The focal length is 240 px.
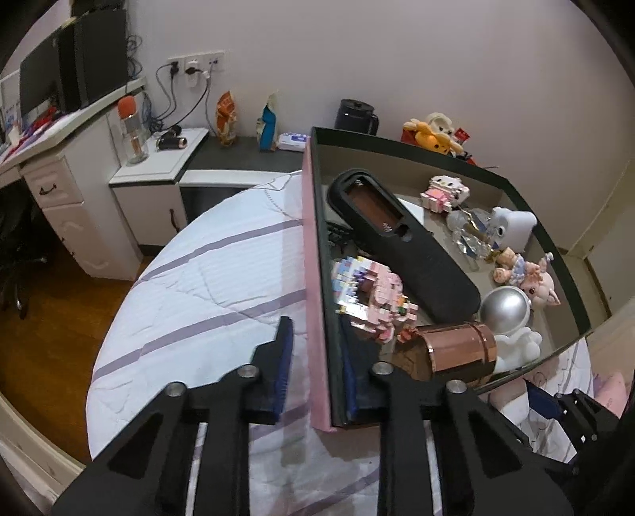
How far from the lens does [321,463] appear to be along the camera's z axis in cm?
10.1

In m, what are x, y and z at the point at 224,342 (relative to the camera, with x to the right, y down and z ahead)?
(-0.053, 0.050, 0.137)

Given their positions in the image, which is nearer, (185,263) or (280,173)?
(185,263)

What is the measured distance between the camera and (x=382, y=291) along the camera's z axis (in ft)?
0.472

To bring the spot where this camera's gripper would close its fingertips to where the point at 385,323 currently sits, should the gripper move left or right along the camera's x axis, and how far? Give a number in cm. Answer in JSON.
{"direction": "right", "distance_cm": 4.4}

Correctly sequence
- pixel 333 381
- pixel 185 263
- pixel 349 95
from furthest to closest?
pixel 349 95
pixel 185 263
pixel 333 381

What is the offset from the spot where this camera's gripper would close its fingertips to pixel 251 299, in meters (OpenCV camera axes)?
(-0.040, -0.009, 0.028)

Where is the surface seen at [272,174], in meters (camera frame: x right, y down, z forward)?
(-0.131, -0.292, 0.781)

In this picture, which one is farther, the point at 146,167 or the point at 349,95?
the point at 349,95

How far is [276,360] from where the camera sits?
0.085 metres

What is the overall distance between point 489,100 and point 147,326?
4.605 ft

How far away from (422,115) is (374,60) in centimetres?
33.3

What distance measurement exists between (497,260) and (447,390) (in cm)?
21.3

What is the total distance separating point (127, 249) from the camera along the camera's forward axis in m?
0.839

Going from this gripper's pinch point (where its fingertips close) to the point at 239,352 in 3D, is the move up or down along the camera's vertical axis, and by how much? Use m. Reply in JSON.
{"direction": "down", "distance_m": 0.020}

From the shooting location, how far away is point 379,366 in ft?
0.255

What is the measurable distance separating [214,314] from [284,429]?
0.272ft

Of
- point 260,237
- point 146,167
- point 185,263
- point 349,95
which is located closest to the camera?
point 185,263

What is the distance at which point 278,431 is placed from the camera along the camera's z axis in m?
0.111

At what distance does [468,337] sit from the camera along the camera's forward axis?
11.0 centimetres

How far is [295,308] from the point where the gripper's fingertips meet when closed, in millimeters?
32

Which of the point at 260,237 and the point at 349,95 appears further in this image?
the point at 349,95

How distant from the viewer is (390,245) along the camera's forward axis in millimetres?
166

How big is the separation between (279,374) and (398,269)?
0.388 ft

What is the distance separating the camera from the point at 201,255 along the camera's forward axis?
17.3 cm

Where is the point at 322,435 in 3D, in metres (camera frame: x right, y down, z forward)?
(0.006, 0.098, 0.113)

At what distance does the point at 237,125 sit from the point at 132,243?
694 mm
